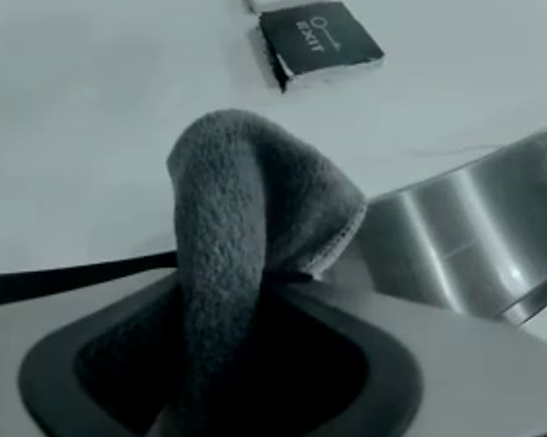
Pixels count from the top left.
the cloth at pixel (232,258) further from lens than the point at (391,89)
no
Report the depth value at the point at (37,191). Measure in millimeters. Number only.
192
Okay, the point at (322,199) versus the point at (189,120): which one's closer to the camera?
point at (322,199)
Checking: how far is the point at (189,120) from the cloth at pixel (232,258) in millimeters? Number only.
152
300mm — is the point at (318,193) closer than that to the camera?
yes
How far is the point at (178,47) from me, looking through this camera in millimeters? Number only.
227
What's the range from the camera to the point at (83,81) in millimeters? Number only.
218
